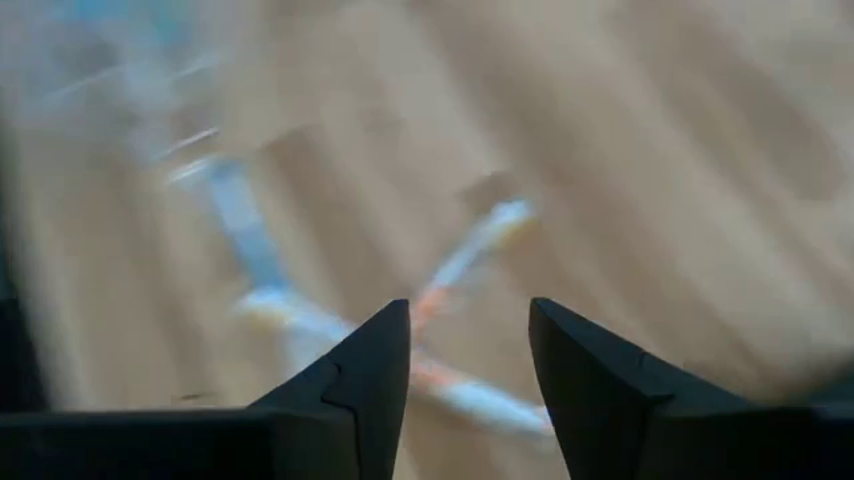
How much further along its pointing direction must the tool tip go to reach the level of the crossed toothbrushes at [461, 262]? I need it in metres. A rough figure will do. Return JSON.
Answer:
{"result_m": 0.14}
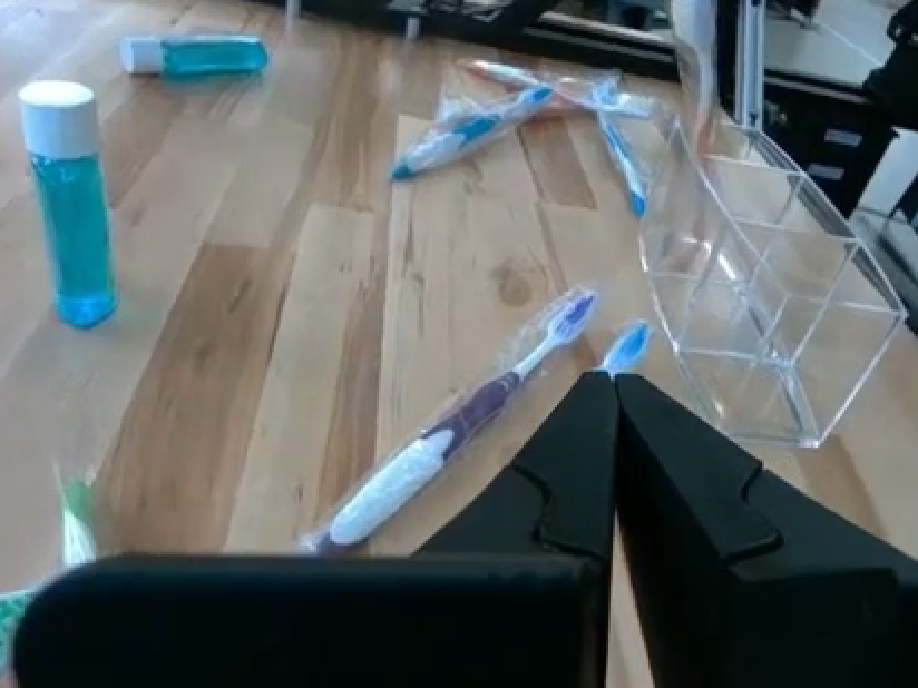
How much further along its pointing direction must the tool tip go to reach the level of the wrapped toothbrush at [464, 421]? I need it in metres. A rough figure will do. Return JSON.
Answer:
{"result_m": 0.16}
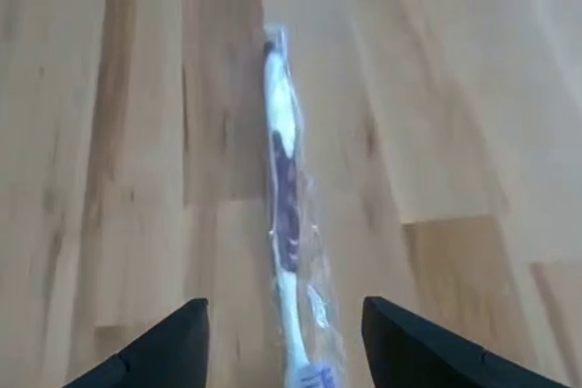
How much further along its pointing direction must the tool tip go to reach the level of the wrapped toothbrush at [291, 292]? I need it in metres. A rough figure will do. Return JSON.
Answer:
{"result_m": 0.05}
